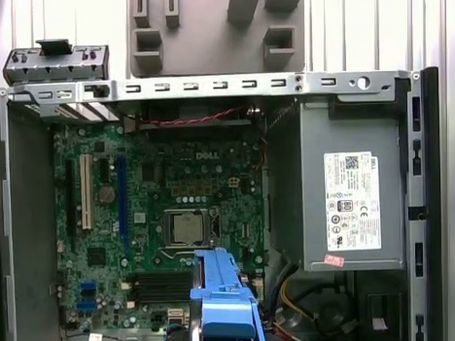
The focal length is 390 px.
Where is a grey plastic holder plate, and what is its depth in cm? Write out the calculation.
Pixel: (194, 25)
Endpoints: (130, 19), (302, 19)
Size in the image = 302 − 130 = 172 px
Physical size ≈ 20.3 cm
Distance = focal length × physical size ÷ size in the image = 390 × 20.3 ÷ 172 = 46.0 cm
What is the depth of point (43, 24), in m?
0.469
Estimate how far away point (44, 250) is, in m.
0.417
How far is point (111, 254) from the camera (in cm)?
45.0
